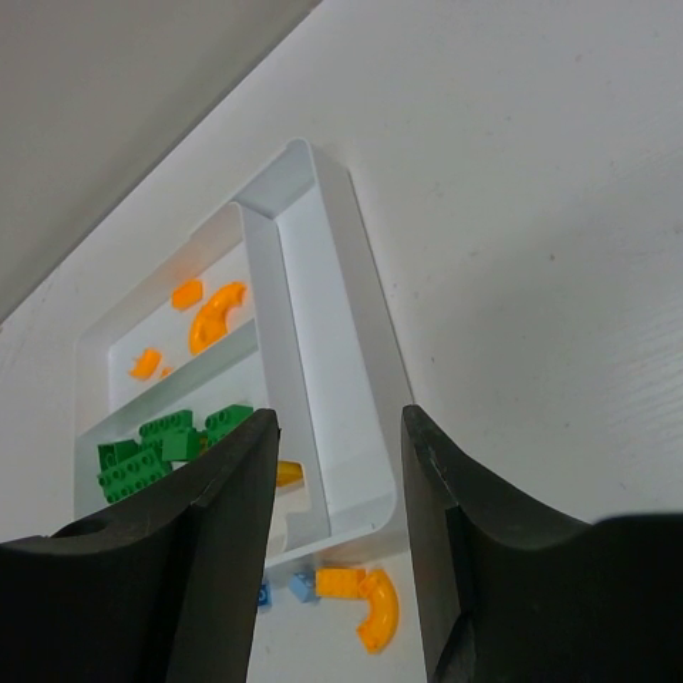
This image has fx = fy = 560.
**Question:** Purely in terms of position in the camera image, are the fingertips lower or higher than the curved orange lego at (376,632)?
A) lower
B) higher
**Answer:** B) higher

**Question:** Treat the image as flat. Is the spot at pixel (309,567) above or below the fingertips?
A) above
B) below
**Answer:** B) below

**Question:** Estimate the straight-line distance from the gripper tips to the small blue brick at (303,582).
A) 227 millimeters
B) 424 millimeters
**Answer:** A) 227 millimeters

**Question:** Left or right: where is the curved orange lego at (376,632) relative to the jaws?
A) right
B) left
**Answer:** A) right

